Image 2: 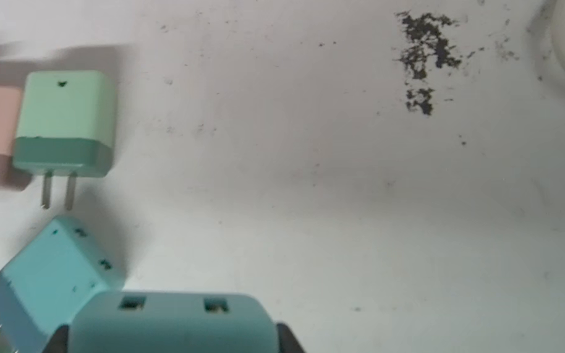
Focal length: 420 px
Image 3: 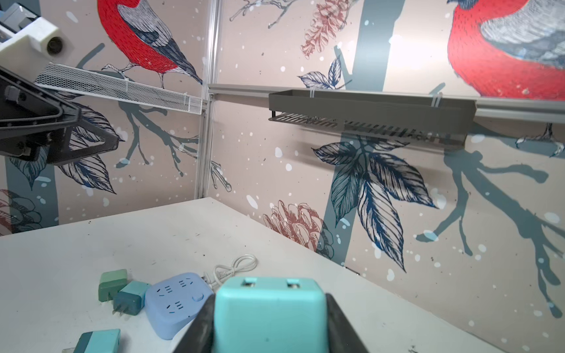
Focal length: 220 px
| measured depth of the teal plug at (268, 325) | 7 cm |
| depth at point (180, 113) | 82 cm |
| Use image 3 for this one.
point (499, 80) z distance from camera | 45 cm |
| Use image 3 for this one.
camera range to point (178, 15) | 74 cm |
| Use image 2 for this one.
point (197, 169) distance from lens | 20 cm |
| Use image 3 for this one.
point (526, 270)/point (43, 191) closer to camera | Point (526, 270) |
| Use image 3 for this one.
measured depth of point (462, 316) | 50 cm |
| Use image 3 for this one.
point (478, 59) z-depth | 46 cm |
